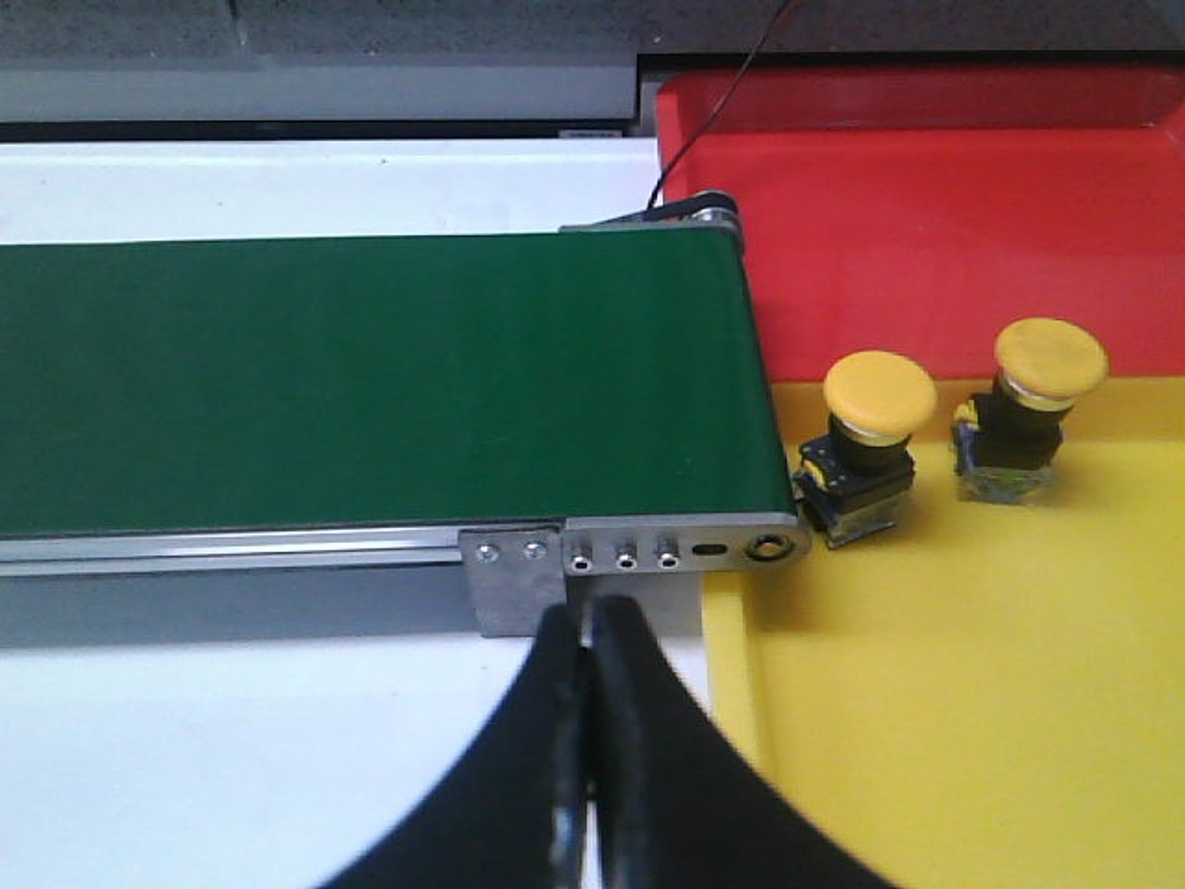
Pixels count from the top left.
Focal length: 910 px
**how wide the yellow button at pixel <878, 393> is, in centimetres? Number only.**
3.7

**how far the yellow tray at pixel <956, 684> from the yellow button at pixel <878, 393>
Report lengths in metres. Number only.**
0.107

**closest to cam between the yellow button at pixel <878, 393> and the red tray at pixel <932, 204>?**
yellow button

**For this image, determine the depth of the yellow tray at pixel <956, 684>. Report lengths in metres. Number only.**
0.325

